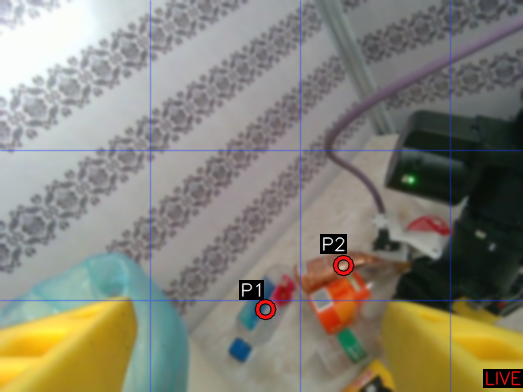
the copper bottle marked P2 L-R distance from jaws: 4.9 inches to the right
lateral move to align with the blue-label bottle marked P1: 0.5 inches to the right
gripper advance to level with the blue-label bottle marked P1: 12.1 inches
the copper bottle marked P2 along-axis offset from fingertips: 12.3 inches
